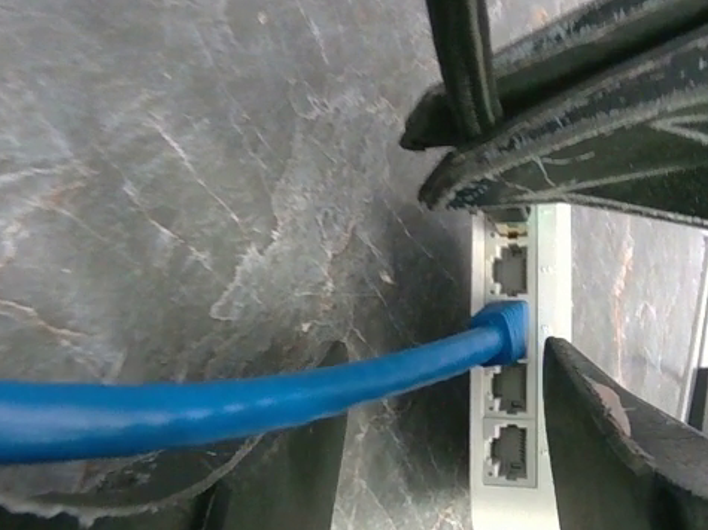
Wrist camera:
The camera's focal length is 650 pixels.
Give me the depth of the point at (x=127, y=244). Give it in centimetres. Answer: approximately 12.7cm
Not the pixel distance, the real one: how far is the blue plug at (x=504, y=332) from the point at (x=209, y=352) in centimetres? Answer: approximately 6.3cm
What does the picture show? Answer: It shows a blue cable plugged into a white multi-port device on a grey marbled surface, with black gripper fingers nearby.
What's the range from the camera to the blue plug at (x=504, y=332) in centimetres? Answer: approximately 14.2cm
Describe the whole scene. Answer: A blue cable runs in from the left and is plugged into a white strip with a row of network-style ports. Worn black gripper fingers reach in around it. The surface beneath is grey with a marble-like pattern of pale veins.
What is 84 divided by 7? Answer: 12
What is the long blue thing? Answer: A network cable
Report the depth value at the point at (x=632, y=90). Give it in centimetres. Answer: approximately 8.9cm
